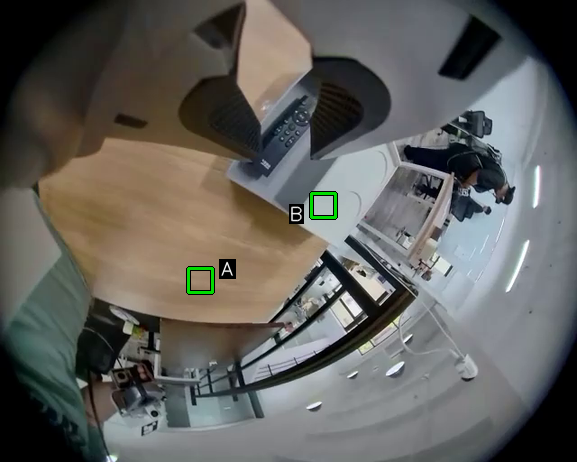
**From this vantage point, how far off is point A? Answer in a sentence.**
The distance between the camera and point A comes out to 29.5 cm.

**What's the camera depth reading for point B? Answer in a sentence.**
The photo places point B at a depth of 22.2 cm.

